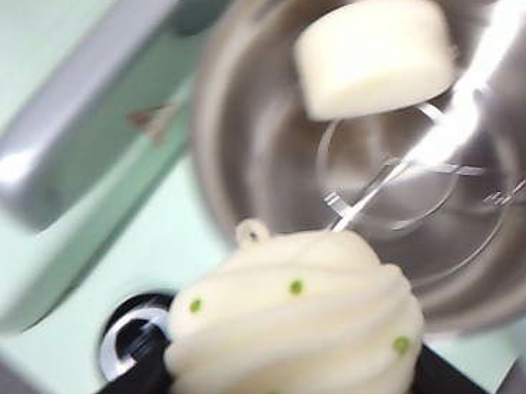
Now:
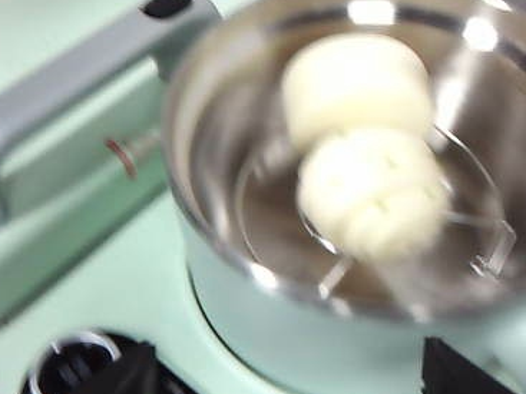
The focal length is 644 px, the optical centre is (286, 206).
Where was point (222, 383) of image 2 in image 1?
hidden
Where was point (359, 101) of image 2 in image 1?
[380, 76]
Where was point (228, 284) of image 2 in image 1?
hidden
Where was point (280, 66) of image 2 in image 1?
[297, 32]
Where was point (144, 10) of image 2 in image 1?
out of view
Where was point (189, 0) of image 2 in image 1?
out of view
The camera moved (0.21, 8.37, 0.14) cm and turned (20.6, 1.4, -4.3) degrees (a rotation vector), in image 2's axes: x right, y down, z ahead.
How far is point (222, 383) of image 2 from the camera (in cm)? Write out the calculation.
Same point in image 1: hidden, so can't triangulate
Estimated depth ~ 25.2 cm
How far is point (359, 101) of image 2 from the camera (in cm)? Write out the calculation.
Same point in image 1: (380, 76)
Lens distortion: small
With the camera's turn undone = (380, 76) rotated by (-20.6, -1.4, 4.3) degrees = (364, 317)
Parallax in y = 317 - 101 = 216 px
Pixels from centre = 317 - 206 = 111 px
Depth = (focal length * move down - pixels from centre * move ahead) / parallax = (644 * 8.37 - 111 * 0.14) / 216 = (5390.28 - 15.54) / 216 = 5374.74 / 216 = 24.9 cm
